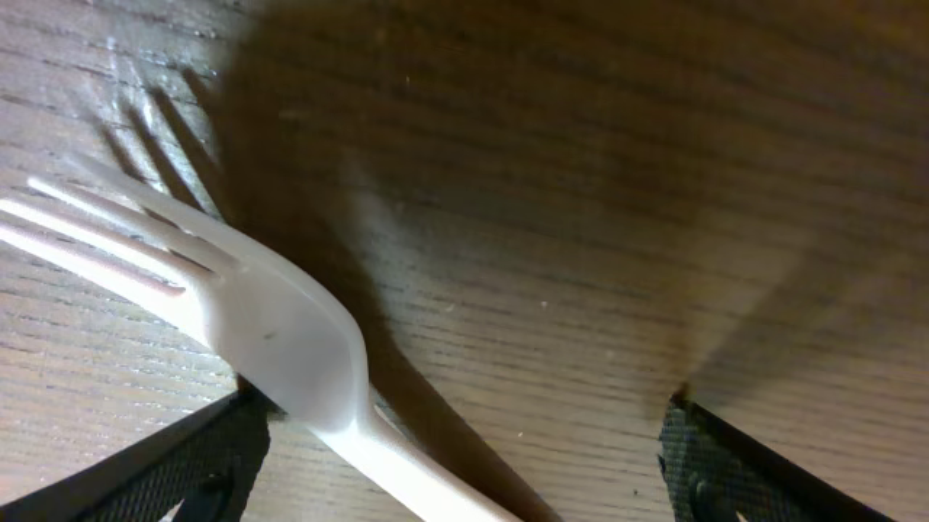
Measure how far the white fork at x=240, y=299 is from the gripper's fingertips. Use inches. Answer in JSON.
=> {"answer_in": 1.9}
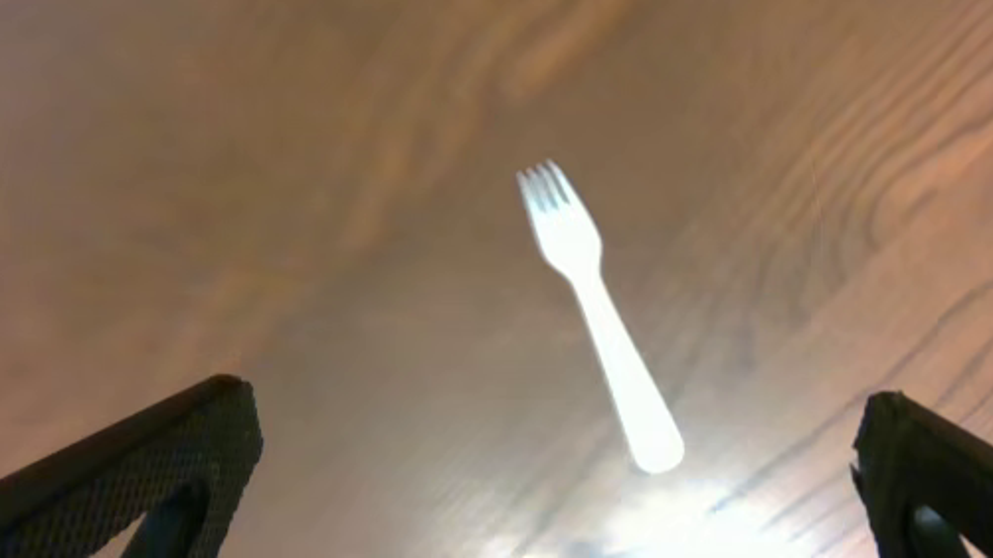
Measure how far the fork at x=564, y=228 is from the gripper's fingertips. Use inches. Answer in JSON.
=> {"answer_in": 8.6}
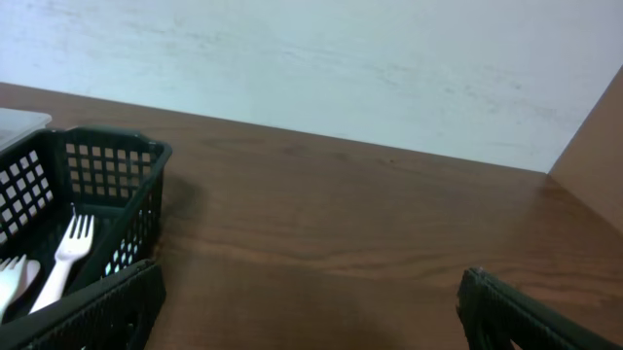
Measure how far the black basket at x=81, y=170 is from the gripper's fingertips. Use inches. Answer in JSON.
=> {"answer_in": 12.8}
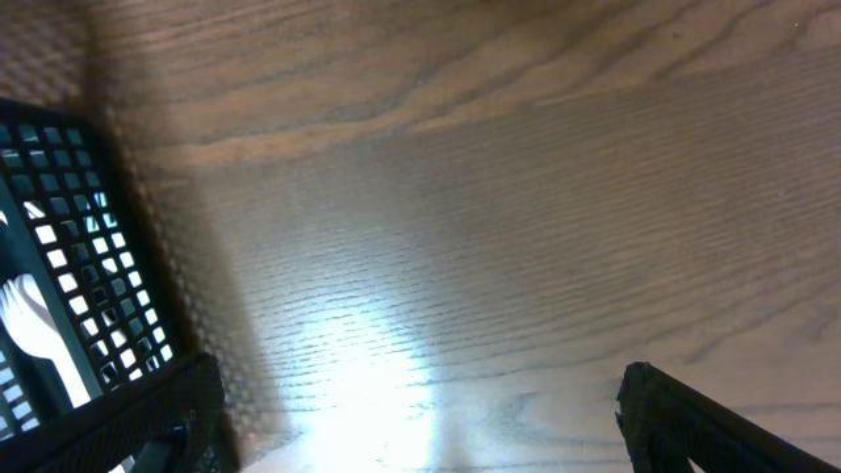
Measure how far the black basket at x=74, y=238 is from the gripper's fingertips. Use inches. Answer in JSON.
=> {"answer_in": 8.3}
